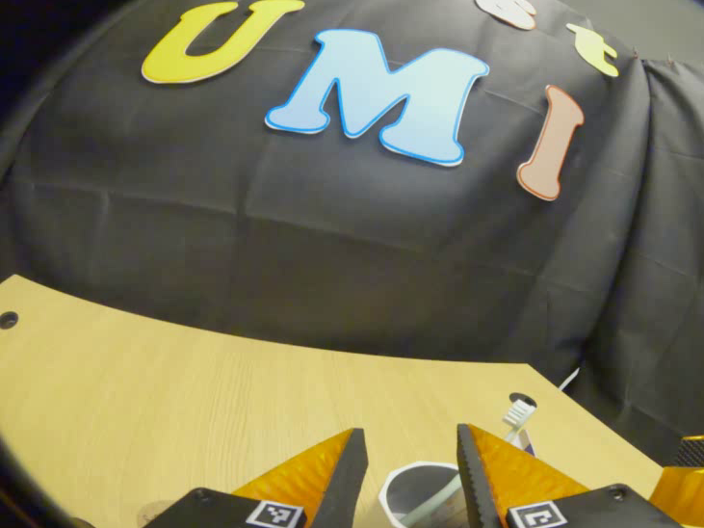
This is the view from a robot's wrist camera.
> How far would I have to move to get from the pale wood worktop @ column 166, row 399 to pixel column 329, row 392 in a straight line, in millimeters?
about 244 millimeters
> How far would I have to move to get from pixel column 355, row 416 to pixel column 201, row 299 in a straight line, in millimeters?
about 398 millimeters
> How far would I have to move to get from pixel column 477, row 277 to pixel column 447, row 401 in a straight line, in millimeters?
about 332 millimeters
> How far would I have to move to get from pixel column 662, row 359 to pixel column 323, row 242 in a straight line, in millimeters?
about 891 millimeters
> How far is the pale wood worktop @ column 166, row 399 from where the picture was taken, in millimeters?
about 300 millimeters
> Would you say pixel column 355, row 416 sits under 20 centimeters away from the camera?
no
